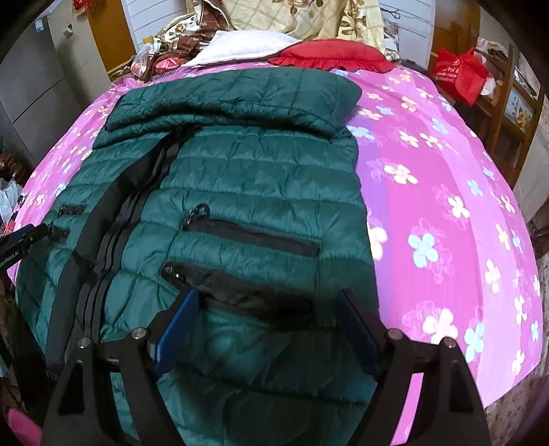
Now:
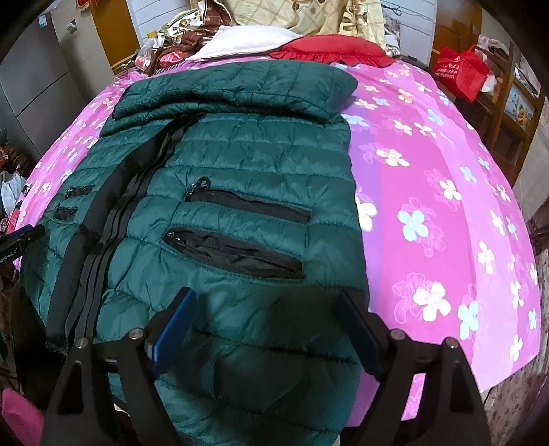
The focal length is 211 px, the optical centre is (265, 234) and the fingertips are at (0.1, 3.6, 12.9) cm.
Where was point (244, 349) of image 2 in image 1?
[253, 395]
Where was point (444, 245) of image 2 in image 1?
[453, 268]
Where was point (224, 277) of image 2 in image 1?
[229, 322]
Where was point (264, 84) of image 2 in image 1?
[264, 95]
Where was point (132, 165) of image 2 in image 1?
[125, 185]
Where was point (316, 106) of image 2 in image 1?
[322, 120]
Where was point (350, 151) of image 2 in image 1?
[357, 170]
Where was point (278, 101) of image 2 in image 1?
[280, 113]
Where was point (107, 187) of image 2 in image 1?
[99, 208]
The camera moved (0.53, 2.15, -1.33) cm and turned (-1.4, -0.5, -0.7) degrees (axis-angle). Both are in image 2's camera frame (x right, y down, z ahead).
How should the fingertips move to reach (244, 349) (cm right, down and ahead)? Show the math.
Match in image 1: (253, 395)
Lens distortion: too large to triangulate
Depth ≈ 11.0 cm
Right of the camera ≈ -1.2 cm
Down from the camera ≈ 6.7 cm
From the fingertips = (right, down, depth) - fingertips = (-1.2, 6.7, 11.0) - (0.1, 3.6, 12.9) = (-1.3, 3.1, -1.9) cm
Between the fingers? no
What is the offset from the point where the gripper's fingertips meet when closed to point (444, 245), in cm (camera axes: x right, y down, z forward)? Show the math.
Match in image 1: (453, 268)
Lens distortion: too large to triangulate
Depth ≈ 15.8 cm
Right of the camera ≈ 18.5 cm
Down from the camera ≈ 1.1 cm
From the fingertips = (right, down, depth) - fingertips = (18.5, 1.1, 15.8) - (0.1, 3.6, 12.9) = (18.4, -2.5, 2.9) cm
Between the fingers? no
